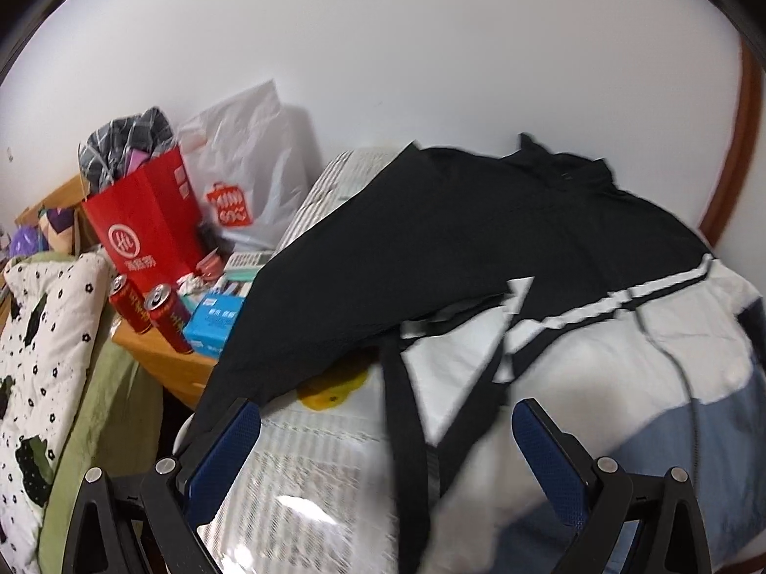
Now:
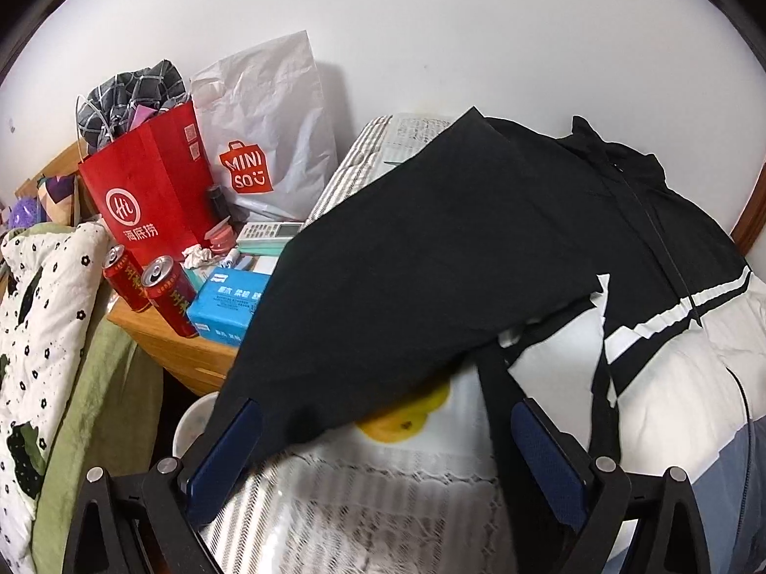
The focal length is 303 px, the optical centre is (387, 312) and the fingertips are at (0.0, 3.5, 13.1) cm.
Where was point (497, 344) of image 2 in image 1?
[399, 336]
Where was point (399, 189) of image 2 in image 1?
[344, 221]
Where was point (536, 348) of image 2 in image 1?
[433, 339]
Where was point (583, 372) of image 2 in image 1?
[475, 357]
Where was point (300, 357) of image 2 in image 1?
[262, 351]
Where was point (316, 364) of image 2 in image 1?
[271, 355]
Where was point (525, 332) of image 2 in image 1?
[431, 328]
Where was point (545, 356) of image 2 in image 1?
[441, 344]
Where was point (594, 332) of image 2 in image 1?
[493, 325]
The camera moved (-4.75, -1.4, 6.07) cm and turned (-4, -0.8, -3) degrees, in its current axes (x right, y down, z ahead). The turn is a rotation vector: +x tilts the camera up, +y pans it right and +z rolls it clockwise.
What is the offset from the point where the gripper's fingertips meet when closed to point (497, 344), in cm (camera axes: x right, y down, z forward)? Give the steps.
In image 1: (399, 336)
Lens distortion: small
With the camera's turn undone = (399, 336) rotated by (4, 0.8, 3) degrees = (402, 316)
Parallax in x = 402 - 497 = -95 px
Pixels from centre = 402 - 387 = 15 px
Depth = (focal length * move right - pixels from centre * move ahead) / parallax = (303 * (-4.75) - 15 * 6.07) / (-95) = (-1439.25 - 91.05) / (-95) = -1530.3 / (-95) = 16.1 cm
Right of the camera ~ 6.2 cm
Down from the camera ~ 1.8 cm
From the fingertips = (right, down, depth) - fingertips = (6.2, 1.8, 16.1) - (0.0, 3.5, 13.1) = (6.2, -1.7, 3.0) cm
If I closed now, would that point be between the fingertips? no
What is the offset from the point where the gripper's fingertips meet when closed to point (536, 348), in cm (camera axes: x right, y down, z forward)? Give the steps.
In image 1: (433, 339)
Lens distortion: too large to triangulate
Depth ~ 15.2 cm
Right of the camera ~ 8.2 cm
Down from the camera ~ 2.0 cm
From the fingertips = (right, down, depth) - fingertips = (8.2, 2.0, 15.2) - (0.0, 3.5, 13.1) = (8.2, -1.5, 2.1) cm
If I closed now, would that point be between the fingertips? no
